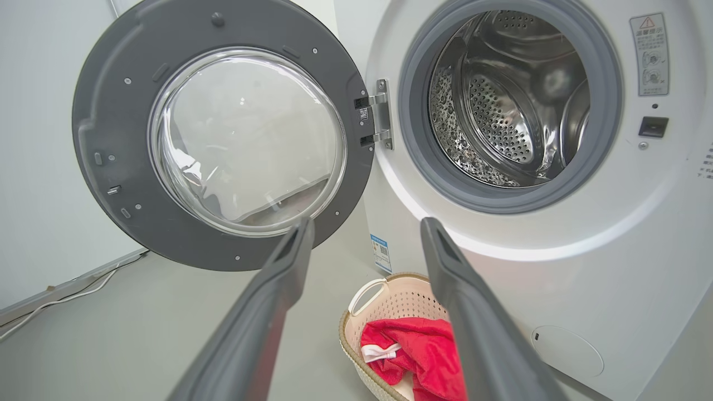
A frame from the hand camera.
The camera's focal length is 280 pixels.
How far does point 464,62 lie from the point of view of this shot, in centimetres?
Close to 71.7 cm.
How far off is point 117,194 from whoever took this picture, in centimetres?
I'd say 35.7 cm.
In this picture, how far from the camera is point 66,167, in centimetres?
Somewhere near 82.0 cm.
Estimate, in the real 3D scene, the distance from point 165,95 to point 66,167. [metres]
Approximately 0.805 m.
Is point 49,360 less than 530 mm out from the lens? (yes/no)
No.
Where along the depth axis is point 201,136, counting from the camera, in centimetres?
Roughly 36.1 cm from the viewpoint.
